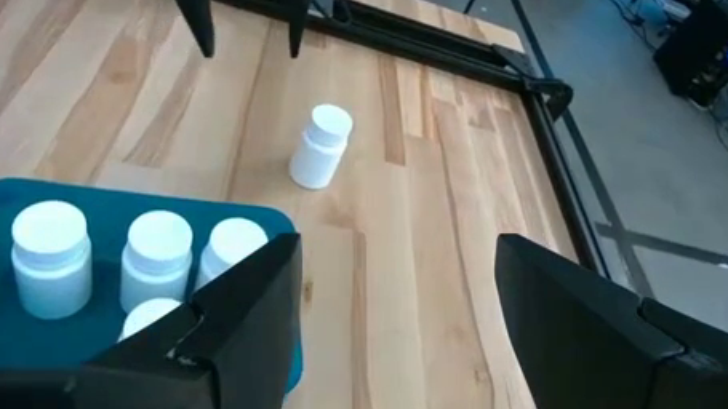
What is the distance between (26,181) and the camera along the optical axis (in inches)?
11.95

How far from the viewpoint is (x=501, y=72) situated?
27.49 inches

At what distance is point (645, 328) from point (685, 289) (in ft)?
7.428

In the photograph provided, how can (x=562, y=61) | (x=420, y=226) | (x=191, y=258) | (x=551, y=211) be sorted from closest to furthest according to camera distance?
(x=191, y=258) < (x=420, y=226) < (x=551, y=211) < (x=562, y=61)

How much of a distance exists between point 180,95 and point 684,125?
3153 millimetres

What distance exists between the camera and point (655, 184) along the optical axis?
2396 millimetres

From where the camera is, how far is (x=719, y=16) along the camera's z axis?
3.000 metres

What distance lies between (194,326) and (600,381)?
5.6cm

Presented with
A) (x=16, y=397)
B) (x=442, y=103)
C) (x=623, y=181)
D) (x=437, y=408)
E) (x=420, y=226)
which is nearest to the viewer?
(x=16, y=397)

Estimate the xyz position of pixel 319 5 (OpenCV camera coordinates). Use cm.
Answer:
(-5.5, -24.6, 63.0)

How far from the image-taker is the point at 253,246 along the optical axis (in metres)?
0.323

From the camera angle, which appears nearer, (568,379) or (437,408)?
(568,379)

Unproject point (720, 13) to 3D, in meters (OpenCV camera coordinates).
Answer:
(2.110, -1.129, 2.994)

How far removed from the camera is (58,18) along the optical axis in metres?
0.497

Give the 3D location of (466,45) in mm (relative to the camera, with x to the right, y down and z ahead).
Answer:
(143, -223, 717)

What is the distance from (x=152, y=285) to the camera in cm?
30.7

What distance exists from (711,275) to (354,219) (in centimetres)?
215.4

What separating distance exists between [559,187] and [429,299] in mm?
248

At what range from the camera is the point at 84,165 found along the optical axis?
1.323ft

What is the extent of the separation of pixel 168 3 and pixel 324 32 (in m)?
0.184

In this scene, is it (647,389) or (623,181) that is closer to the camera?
(647,389)

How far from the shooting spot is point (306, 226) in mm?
442

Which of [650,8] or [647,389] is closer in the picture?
[647,389]
